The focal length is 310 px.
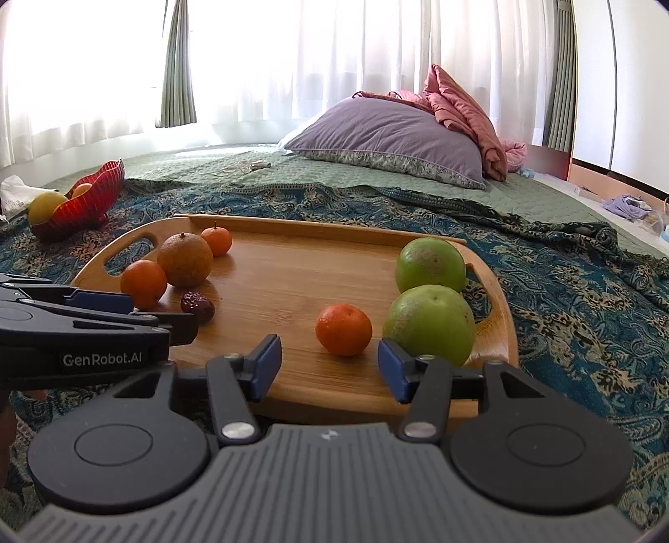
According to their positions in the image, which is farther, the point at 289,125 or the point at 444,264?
the point at 289,125

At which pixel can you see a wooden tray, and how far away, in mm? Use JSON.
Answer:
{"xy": [293, 389], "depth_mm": 147}

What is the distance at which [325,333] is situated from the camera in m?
0.191

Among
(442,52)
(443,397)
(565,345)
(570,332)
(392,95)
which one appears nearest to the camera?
(443,397)

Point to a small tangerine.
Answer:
(216, 240)

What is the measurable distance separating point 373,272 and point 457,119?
863 mm

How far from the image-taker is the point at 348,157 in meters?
0.953

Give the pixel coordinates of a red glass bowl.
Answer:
(90, 205)

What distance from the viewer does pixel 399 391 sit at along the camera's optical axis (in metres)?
0.094

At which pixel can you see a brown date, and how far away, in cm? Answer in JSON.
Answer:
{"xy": [197, 306], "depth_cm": 20.9}

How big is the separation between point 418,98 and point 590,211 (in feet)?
2.520

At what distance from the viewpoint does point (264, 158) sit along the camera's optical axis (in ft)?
3.529

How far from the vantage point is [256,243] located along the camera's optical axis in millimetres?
350

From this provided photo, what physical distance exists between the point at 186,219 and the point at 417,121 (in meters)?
0.821

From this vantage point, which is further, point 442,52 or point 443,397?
point 442,52

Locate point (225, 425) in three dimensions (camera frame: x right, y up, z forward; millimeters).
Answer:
(-22, -34, 58)

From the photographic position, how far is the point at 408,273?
0.759 feet

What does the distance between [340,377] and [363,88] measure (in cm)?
161.7

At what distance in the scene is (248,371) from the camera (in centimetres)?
9.0

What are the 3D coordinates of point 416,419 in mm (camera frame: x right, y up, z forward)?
(19, -34, 61)

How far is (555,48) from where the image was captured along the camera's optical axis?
1076mm
